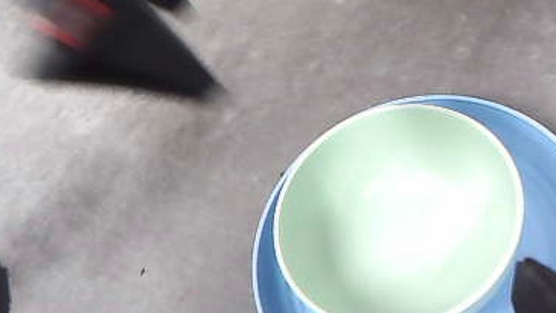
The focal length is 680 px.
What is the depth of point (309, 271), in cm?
38.8
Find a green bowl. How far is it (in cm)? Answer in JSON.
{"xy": [398, 211], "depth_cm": 42.6}
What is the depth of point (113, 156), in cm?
56.7
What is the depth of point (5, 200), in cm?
59.5
